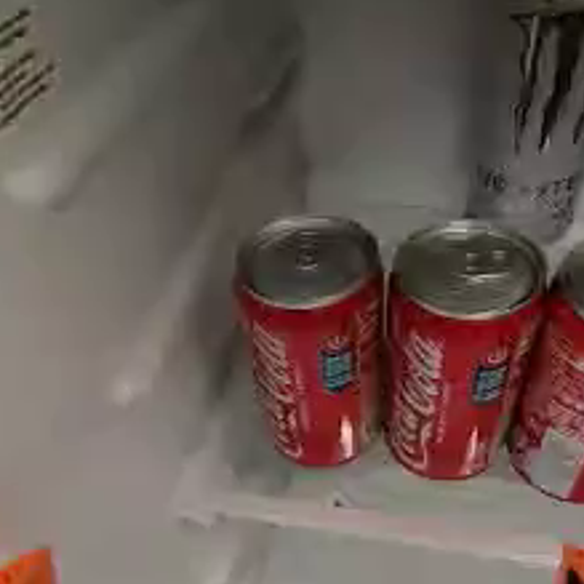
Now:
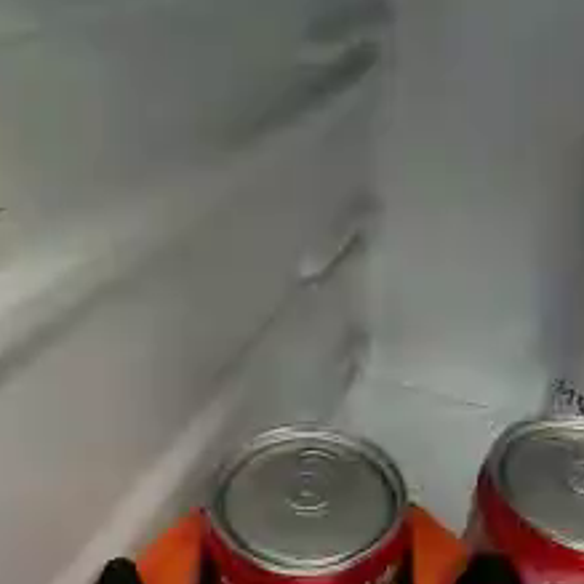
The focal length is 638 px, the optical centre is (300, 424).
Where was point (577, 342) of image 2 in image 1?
[484, 126]
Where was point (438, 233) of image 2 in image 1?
[358, 50]
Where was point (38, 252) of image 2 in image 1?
[80, 95]
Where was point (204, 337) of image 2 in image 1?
[188, 163]
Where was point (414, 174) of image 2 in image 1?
out of view
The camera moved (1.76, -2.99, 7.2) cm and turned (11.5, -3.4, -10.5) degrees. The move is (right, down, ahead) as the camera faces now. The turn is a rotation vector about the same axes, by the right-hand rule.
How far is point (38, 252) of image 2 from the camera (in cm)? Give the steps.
Match in image 1: (80, 95)
Lens distortion: small
Corrected for the turn = (80, 95) rotated by (-11.5, 3.4, 10.5) degrees = (183, 220)
Shift in x = 183 − 38 = 145 px
Pixels from centre = 183 − 300 = -117 px
Depth = (focal length × move right − pixels from centre × move ahead) ÷ shift = (638 × 1.76 − (-117) × 7.2) ÷ 145 = (1122.88 − (-842.4)) ÷ 145 = 1965.28 ÷ 145 = 13.6 cm
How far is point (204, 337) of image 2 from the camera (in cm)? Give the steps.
Match in image 1: (188, 163)
Lens distortion: small
Corrected for the turn = (188, 163) rotated by (-11.5, 3.4, 10.5) degrees = (267, 292)
Shift in x = 267 − 204 = 63 px
Pixels from centre = 267 − 300 = -33 px
Depth = (focal length × move right − pixels from centre × move ahead) ÷ shift = (638 × 1.76 − (-33) × 7.2) ÷ 63 = (1122.88 − (-237.6)) ÷ 63 = 1360.48 ÷ 63 = 21.6 cm
